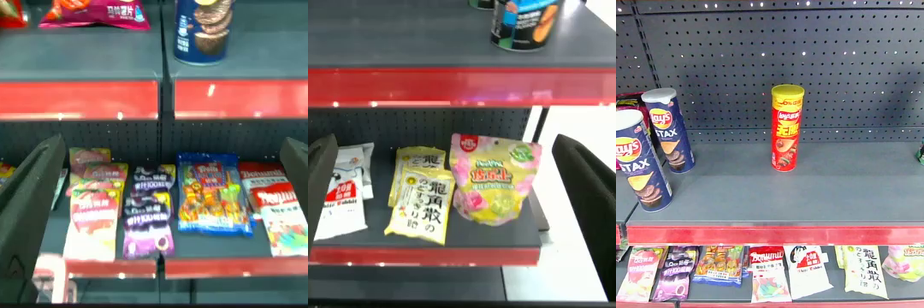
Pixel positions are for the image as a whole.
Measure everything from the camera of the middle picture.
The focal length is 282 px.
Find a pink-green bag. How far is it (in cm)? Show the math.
Pixel: (495, 179)
Opposite edges: (453, 175), (531, 187)
Size in the image = √((531 - 453)² + (187 - 175)²) = 79 px
Physical size ≈ 15.7 cm
Depth = focal length × physical size / size in the image = 282 × 15.7 / 79 = 56.0 cm
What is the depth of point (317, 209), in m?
0.10
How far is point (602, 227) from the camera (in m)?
0.09
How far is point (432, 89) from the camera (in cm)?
29.5
